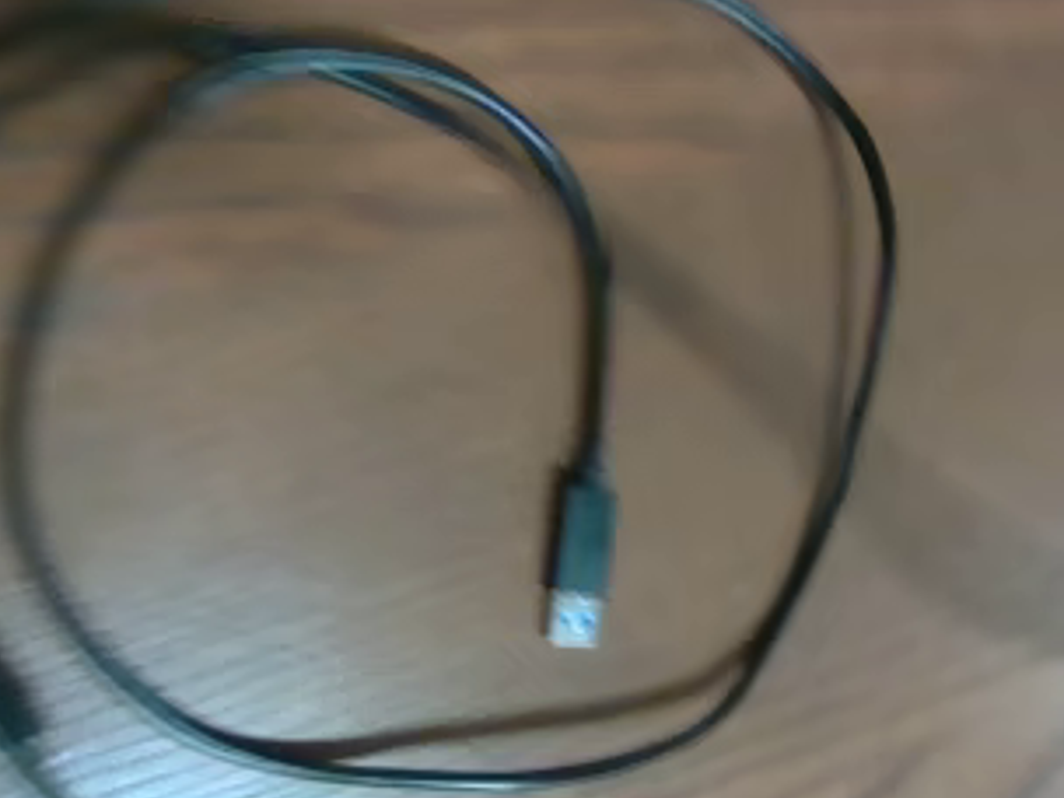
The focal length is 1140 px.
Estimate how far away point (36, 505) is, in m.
0.24
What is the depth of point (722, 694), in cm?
30.6
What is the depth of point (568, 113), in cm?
28.1
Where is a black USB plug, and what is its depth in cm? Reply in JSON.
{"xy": [582, 540], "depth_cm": 28.5}
